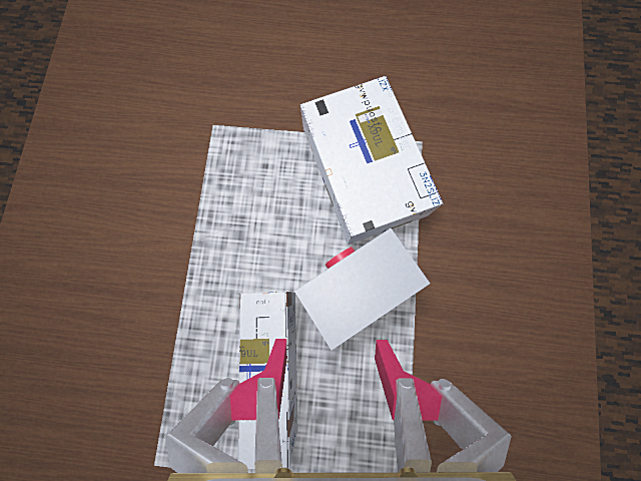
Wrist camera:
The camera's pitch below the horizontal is 80 degrees.
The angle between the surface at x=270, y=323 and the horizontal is 0 degrees.
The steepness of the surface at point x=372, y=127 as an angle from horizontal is 0 degrees.
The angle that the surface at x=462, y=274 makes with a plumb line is 90 degrees.
